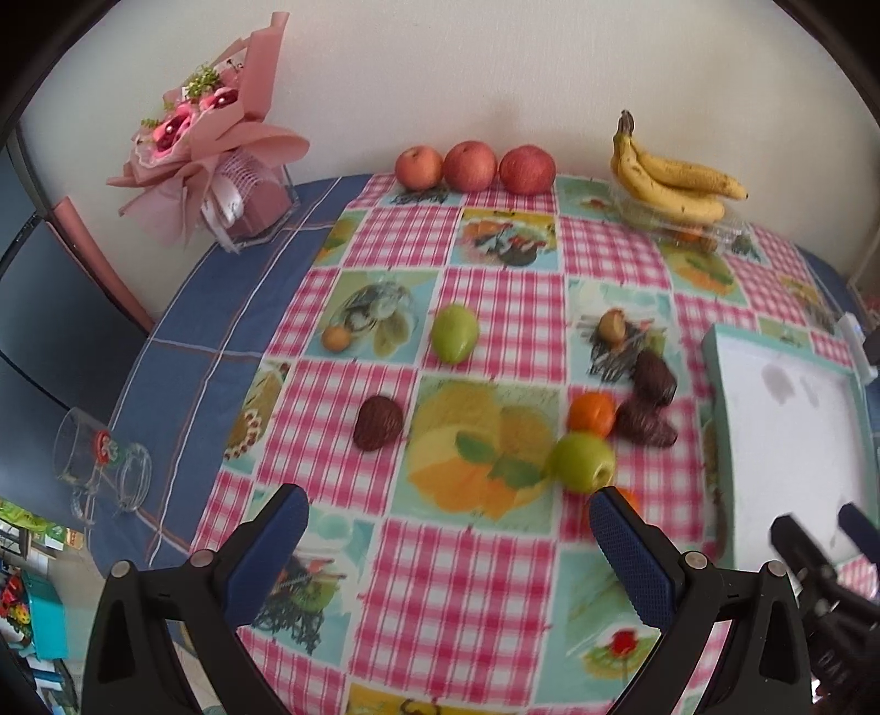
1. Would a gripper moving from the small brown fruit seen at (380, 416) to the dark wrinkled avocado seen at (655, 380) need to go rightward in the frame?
yes
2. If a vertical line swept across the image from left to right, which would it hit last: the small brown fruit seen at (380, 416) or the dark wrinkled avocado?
the dark wrinkled avocado
